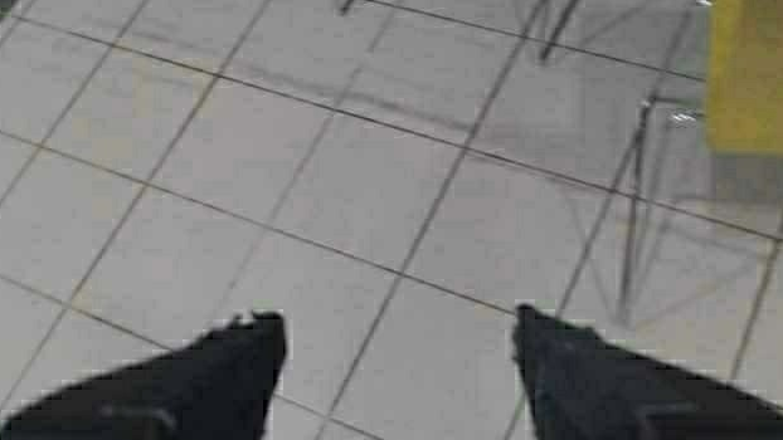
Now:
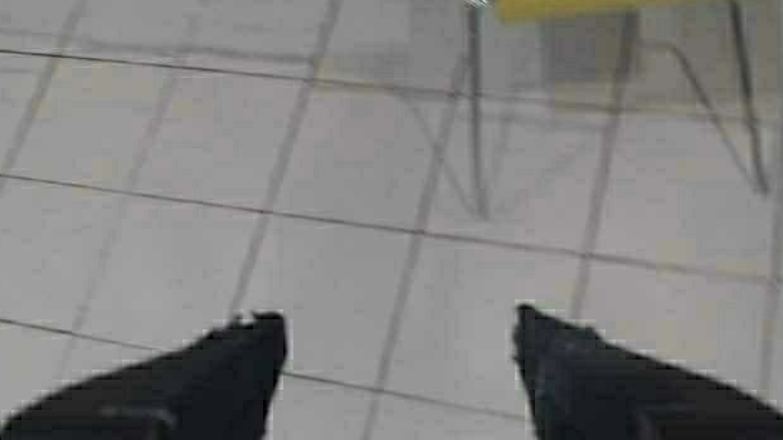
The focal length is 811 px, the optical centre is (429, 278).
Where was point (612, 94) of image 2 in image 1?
[780, 224]
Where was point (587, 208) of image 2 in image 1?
[734, 337]
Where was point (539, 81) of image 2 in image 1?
[703, 194]
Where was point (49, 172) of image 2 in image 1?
[191, 191]
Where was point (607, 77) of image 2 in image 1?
[778, 206]
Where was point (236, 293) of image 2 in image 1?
[356, 351]
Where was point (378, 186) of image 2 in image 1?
[519, 271]
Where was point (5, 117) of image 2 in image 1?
[159, 127]
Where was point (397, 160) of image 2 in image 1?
[543, 247]
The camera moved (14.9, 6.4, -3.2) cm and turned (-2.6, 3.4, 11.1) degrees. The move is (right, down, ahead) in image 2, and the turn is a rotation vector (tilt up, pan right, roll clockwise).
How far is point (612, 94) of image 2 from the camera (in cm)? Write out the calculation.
In image 1: (780, 224)
Lens distortion: small
Without the rotation = (780, 224) rotated by (2.6, -3.4, -11.1) degrees = (706, 128)
Parallax in x = 706 - 612 = 94 px
Pixels from centre = 706 - 429 = 277 px
Depth = (focal length * move right - pixels from centre * move ahead) / parallax = (811 * 14.9 - 277 * (-3.2)) / 94 = (12083.9 - (-886.4)) / 94 = 12970.3 / 94 = 138.0 cm
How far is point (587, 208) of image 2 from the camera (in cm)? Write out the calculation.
In image 1: (734, 337)
Lens distortion: small
Without the rotation = (734, 337) rotated by (2.6, -3.4, -11.1) degrees = (682, 246)
Parallax in x = 682 - 587 = 95 px
Pixels from centre = 682 - 429 = 253 px
Depth = (focal length * move right - pixels from centre * move ahead) / parallax = (811 * 14.9 - 253 * (-3.2)) / 95 = (12083.9 - (-809.6)) / 95 = 12893.5 / 95 = 135.7 cm
